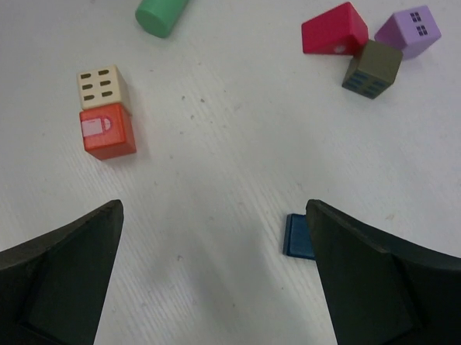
Q1. Picture this frame reflected across its vertical center line. On which side of the blue block located at <300, 236>, left or right, does the purple block located at <407, 31> land?
A1. left

Q2. If an object sitting exactly at the photo's centre swapped places with the purple block located at <407, 31>, which way would the purple block located at <407, 31> move, left or right?
A2. left

Q3. If the red wedge and the tan cube located at <102, 87> traded places in a tray, with the red wedge moving to where the tan cube located at <102, 87> is, which way in the image would the red wedge move, right or left?
A3. left

Q4. Would the claim 'the olive block located at <371, 68> sits to the left of the orange cube located at <107, 132> from the camera's view' be accurate?
A4. no

Q5. If tape were laid horizontally from the left edge of the picture, which would it reach only using more tape, the red wedge or the tan cube located at <102, 87>?
A5. the red wedge

Q6. If a robot mixed up left and right and fetched what it thought was the left one of the orange cube located at <107, 132> and the blue block located at <300, 236> in this image, which would it bring, the orange cube located at <107, 132> or the blue block located at <300, 236>?
A6. the blue block

